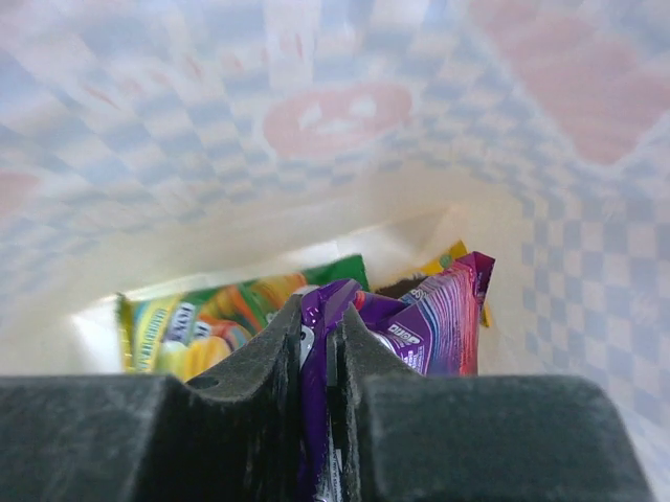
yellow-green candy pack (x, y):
(203,320)
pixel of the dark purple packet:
(440,318)
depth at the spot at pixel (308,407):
10.7 cm.
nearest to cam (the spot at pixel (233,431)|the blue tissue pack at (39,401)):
Not found.
